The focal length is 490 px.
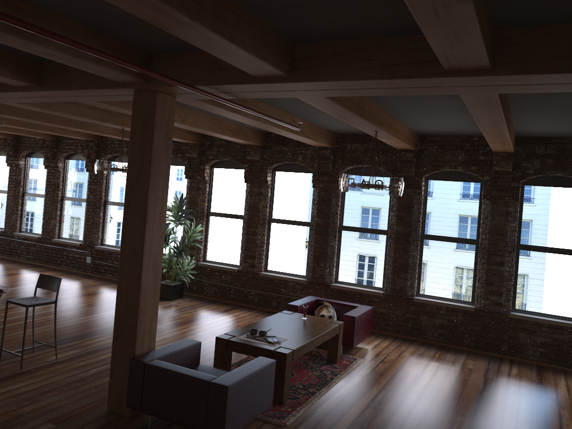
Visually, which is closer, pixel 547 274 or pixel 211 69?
pixel 211 69

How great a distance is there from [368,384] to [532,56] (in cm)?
432

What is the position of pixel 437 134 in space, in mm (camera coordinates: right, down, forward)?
(2463, -925, 8066)

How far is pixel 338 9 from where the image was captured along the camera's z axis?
10.3ft

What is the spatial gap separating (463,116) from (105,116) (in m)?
5.38

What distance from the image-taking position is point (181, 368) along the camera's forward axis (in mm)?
4357

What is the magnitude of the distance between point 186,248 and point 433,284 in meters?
4.99

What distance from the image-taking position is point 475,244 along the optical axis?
7985 mm

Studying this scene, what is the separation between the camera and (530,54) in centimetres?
315

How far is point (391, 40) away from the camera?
140 inches

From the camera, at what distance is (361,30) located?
348 cm

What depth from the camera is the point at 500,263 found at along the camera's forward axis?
7651 mm

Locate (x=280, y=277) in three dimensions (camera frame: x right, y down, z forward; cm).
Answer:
(-10, 161, 932)

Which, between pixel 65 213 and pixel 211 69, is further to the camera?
pixel 65 213

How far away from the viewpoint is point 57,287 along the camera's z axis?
5.96 metres

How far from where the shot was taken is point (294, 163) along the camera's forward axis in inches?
373

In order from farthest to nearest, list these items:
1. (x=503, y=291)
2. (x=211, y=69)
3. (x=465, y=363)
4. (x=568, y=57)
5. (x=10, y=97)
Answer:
(x=503, y=291)
(x=465, y=363)
(x=10, y=97)
(x=211, y=69)
(x=568, y=57)

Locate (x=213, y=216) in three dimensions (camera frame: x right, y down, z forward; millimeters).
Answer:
(-1500, 515, 10261)

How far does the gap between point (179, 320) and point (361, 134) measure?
14.5 ft

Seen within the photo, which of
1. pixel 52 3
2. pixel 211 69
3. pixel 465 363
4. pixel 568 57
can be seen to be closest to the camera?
pixel 568 57

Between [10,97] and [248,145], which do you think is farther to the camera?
[248,145]

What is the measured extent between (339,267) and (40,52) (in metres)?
6.44

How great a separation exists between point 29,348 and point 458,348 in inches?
242
